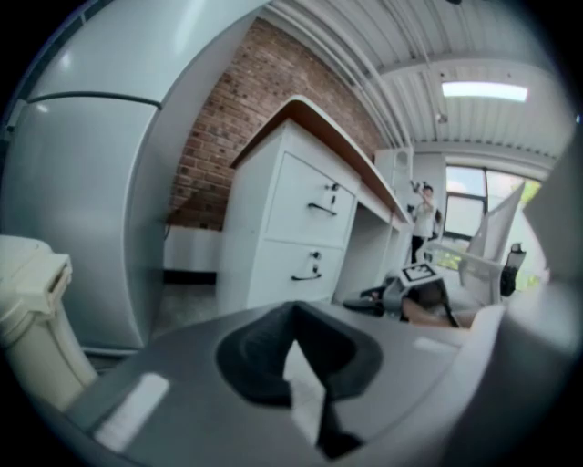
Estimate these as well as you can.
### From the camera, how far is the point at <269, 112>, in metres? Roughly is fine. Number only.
0.81

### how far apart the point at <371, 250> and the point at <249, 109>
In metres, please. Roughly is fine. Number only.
1.26

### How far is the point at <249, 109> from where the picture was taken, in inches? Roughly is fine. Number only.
28

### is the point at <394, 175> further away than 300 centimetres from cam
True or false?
false

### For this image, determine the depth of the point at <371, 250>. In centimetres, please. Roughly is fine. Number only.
83

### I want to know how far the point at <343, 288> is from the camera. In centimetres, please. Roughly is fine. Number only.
95

